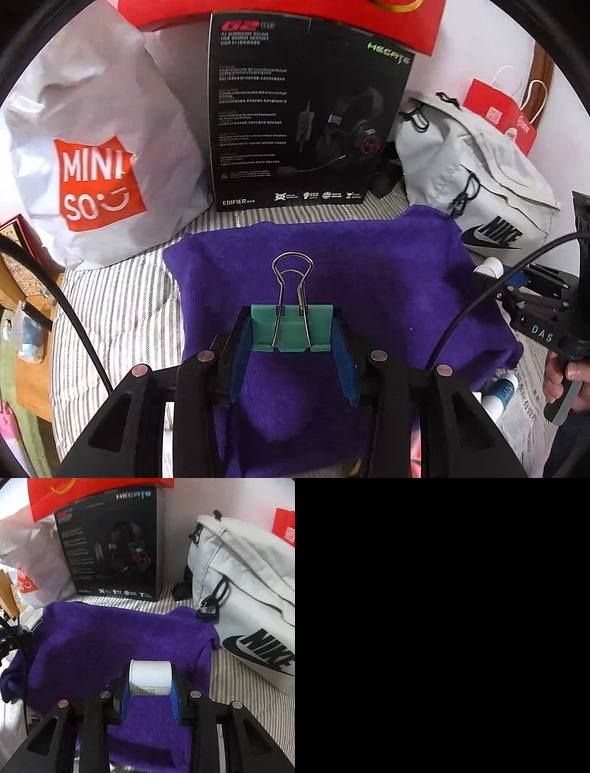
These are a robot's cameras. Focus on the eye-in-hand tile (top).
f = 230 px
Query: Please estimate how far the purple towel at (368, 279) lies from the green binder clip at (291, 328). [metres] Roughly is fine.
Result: About 0.15 m
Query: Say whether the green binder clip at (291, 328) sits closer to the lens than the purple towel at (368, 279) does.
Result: Yep
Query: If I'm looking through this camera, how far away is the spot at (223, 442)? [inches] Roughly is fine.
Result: About 4 in
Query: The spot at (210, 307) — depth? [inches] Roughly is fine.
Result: About 7 in
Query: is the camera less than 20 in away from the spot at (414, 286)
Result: Yep
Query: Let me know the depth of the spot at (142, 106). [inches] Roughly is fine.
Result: About 4 in
